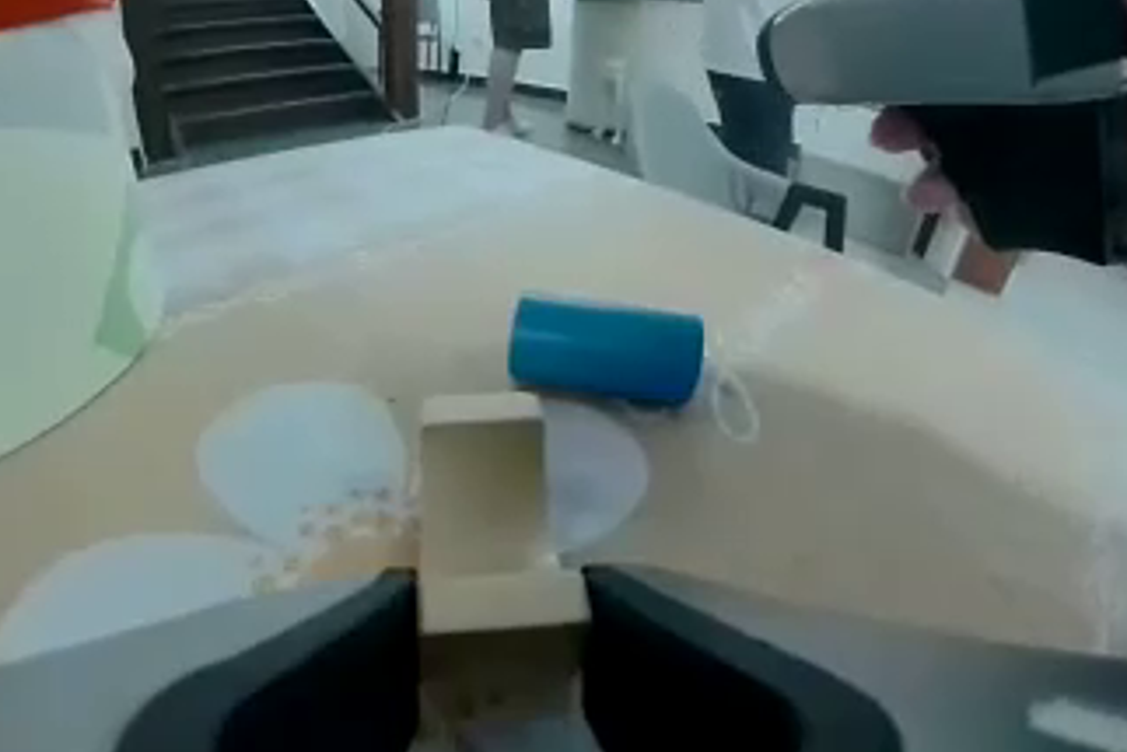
Question: Hey, how wide's the blue cylinder at column 610, row 355?
Answer: Approx. 3.2cm

Question: what length is the blue cylinder at column 610, row 355
Answer: Approx. 6.3cm

Question: Looking at this photo, what's the depth of the blue cylinder at column 610, row 355?
Answer: Approx. 16.3cm

